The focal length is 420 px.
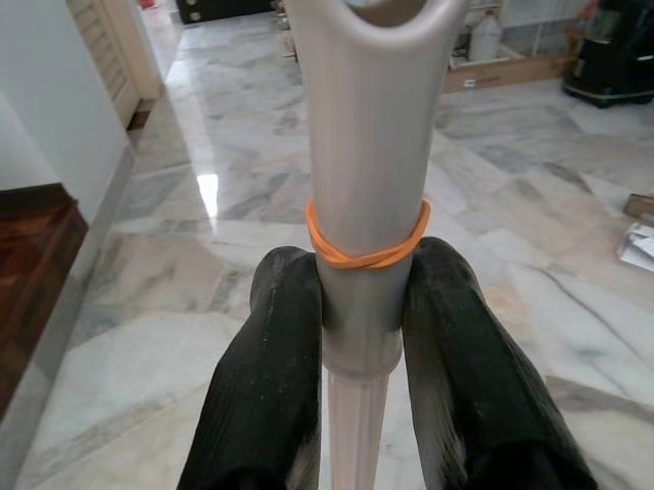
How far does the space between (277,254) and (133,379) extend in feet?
3.238

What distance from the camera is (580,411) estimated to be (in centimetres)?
82.7

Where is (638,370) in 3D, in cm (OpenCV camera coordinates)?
(64.9, 26.7, 88.0)

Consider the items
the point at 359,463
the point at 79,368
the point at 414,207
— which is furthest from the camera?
the point at 79,368

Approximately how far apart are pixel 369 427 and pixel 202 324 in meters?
0.983

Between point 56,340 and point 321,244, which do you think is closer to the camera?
point 321,244

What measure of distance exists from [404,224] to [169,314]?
1.107 m

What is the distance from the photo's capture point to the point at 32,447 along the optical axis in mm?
845

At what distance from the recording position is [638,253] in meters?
1.081

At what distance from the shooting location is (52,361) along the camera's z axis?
95.4 cm

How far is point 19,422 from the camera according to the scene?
836mm

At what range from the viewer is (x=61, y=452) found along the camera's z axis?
83.1cm

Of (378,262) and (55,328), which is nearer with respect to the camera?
(378,262)

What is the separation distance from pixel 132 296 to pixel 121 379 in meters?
0.269

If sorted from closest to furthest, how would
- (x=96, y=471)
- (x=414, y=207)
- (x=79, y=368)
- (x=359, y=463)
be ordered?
(x=414, y=207)
(x=359, y=463)
(x=96, y=471)
(x=79, y=368)

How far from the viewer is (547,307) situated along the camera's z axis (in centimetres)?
100.6

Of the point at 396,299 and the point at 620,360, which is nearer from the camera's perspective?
the point at 396,299

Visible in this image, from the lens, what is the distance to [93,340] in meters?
1.029

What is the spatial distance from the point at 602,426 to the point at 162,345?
95.7 centimetres

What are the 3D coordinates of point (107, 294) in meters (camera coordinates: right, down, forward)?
(-0.619, 0.141, 1.155)

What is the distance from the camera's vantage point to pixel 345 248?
74mm

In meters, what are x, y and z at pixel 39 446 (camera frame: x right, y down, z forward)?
(-0.589, 0.411, 0.843)

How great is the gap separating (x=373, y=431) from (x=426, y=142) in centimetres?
10.2
